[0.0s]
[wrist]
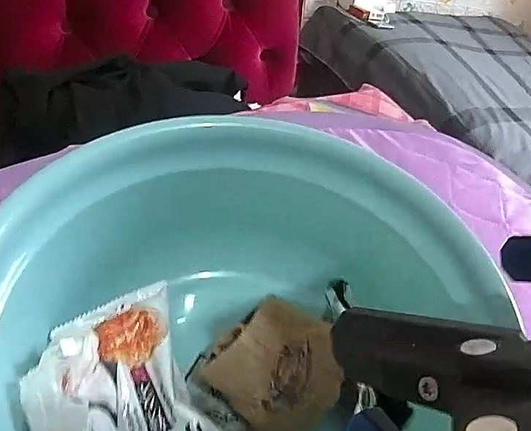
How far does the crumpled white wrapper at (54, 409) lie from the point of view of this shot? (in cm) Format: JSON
{"value_cm": 16.7}
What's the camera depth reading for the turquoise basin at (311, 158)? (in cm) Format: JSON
{"value_cm": 26.5}
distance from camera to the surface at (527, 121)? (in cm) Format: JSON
{"value_cm": 106.4}
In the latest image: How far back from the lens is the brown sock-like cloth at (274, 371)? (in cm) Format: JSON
{"value_cm": 21.3}
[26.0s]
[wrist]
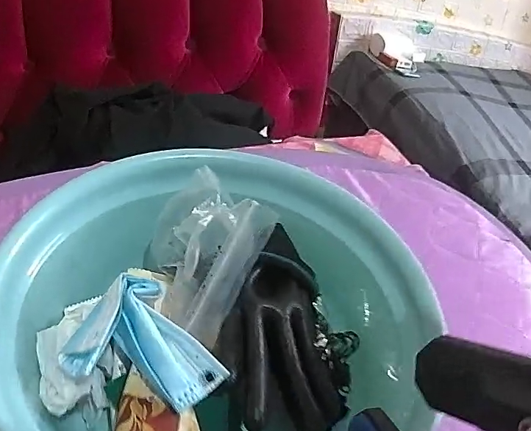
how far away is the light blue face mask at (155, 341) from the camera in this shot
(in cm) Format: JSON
{"value_cm": 22.1}
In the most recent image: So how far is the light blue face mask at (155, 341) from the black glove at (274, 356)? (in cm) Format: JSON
{"value_cm": 7.3}
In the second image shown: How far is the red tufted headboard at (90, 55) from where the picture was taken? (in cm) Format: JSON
{"value_cm": 86.4}
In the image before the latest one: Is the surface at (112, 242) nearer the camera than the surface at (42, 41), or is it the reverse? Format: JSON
{"value": "surface at (112, 242)"}
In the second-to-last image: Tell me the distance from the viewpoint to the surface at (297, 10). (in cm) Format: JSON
{"value_cm": 102.3}
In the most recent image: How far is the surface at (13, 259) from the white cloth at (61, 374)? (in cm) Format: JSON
{"value_cm": 7.3}
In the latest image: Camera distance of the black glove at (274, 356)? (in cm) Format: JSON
{"value_cm": 25.6}
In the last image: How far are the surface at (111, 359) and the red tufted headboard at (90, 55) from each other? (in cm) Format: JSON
{"value_cm": 79.3}
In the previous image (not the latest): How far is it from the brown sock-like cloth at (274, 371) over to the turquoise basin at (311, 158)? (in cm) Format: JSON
{"value_cm": 12.3}
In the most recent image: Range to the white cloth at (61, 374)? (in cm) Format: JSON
{"value_cm": 22.3}
